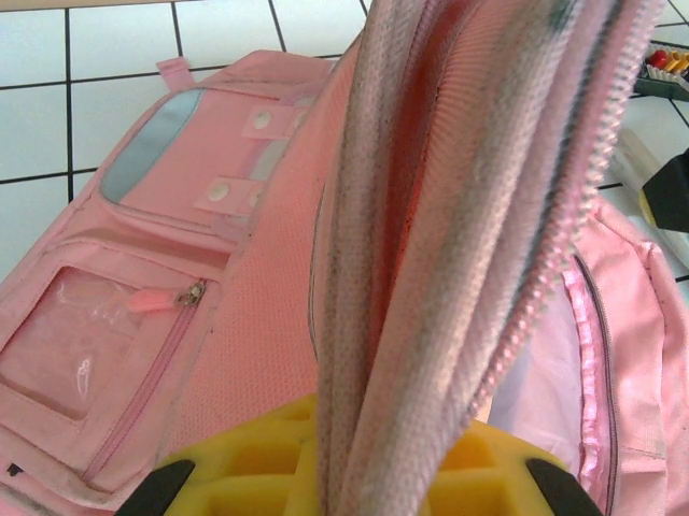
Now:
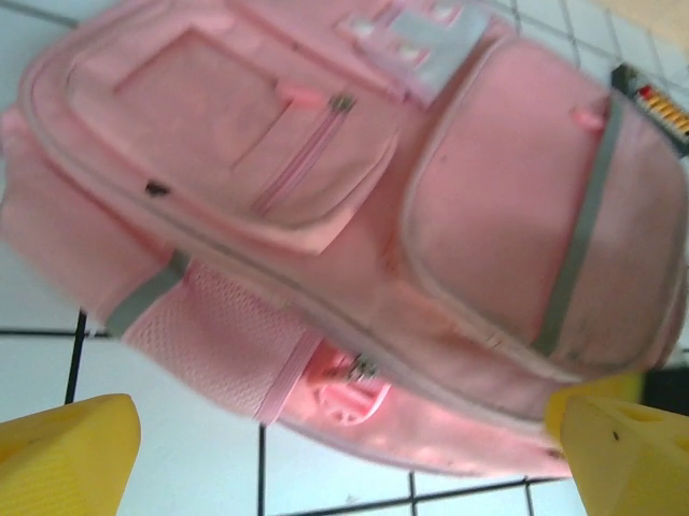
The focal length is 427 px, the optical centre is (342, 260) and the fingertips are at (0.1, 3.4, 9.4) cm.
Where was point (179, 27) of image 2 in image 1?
[50, 272]
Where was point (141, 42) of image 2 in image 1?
[17, 305]
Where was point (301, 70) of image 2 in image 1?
[159, 270]
